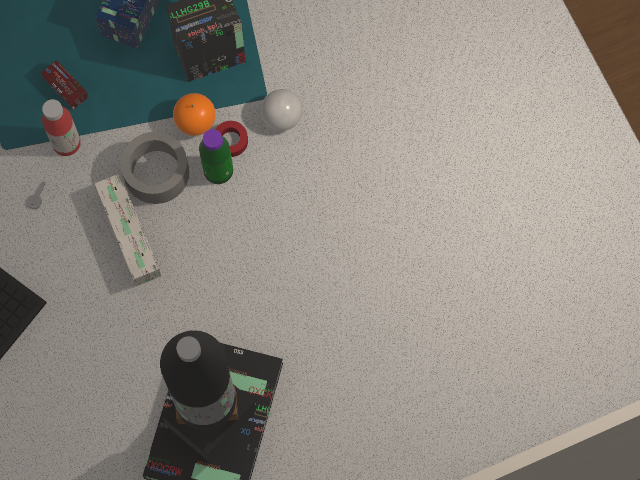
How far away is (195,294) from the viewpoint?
8.543 ft

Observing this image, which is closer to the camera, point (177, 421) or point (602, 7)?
point (177, 421)

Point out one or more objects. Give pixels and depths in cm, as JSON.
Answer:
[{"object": "box", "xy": [127, 229], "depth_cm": 259.7}]

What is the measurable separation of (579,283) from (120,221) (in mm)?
726

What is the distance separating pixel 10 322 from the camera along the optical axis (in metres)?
2.574

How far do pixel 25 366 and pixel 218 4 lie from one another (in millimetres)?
636

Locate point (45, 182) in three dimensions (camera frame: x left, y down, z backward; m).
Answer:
(0.440, -0.092, -2.662)

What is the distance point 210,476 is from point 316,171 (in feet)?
1.712

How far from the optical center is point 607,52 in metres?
3.675

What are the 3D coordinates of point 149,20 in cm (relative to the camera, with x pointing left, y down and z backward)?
(28.1, -36.2, -274.0)

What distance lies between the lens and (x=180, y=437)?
250.5 centimetres

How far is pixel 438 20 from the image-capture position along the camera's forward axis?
108.17 inches

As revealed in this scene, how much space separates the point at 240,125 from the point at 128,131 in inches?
7.22

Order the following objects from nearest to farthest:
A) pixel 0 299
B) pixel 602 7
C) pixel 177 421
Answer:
1. pixel 177 421
2. pixel 0 299
3. pixel 602 7

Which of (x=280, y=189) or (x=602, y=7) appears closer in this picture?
(x=280, y=189)

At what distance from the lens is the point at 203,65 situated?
267.8 centimetres

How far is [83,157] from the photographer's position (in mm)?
2677

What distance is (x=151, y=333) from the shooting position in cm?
258.5
